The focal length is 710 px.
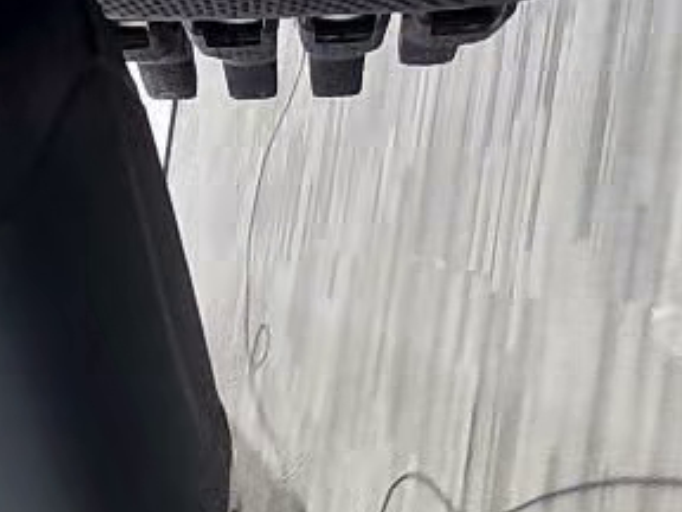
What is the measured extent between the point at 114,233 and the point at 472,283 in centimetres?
139.5

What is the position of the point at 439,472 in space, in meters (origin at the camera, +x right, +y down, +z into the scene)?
(0.183, 0.412, 1.449)

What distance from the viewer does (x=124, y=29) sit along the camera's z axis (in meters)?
0.08

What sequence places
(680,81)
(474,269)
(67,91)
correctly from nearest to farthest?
(67,91), (680,81), (474,269)

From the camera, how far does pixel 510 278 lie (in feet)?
4.34

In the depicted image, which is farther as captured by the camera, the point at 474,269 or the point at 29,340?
the point at 474,269

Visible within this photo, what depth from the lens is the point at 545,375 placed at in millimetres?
1206

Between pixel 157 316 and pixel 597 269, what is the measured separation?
1140 millimetres

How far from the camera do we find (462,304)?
1449 mm

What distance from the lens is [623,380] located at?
3.486 feet

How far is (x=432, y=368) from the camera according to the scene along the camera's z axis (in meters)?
1.52

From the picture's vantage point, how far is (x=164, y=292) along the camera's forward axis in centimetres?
6.4

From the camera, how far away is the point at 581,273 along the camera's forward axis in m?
1.16

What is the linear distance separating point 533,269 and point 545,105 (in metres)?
0.29

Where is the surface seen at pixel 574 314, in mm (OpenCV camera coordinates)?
(354, 85, 1164)

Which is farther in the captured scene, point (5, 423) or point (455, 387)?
point (455, 387)

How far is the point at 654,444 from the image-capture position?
3.295 feet

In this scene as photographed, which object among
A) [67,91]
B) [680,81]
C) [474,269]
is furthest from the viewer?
[474,269]

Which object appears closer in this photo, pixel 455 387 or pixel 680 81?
pixel 680 81

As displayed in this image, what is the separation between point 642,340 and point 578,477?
231 mm

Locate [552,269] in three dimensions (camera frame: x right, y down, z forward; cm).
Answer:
(34.1, 1.8, 122.4)

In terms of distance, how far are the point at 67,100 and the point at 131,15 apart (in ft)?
0.08
